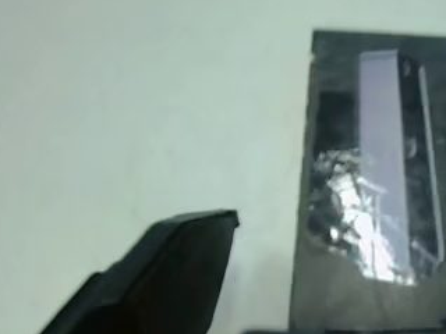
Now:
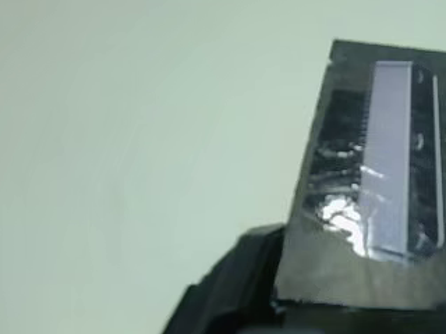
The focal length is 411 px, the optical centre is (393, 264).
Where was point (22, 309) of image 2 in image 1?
out of view
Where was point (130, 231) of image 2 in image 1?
[1, 137]
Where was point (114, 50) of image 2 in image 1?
out of view
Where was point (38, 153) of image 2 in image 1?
out of view
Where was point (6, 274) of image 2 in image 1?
out of view
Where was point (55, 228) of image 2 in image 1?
out of view
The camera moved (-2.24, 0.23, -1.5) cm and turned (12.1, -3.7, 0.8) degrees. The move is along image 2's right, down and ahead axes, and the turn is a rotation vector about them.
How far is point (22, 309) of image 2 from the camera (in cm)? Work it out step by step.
In image 1: out of view, so can't triangulate
Depth: about 16.3 cm
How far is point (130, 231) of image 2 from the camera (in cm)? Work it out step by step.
In image 1: (1, 137)
Lens distortion: too large to triangulate
Depth: about 18.9 cm
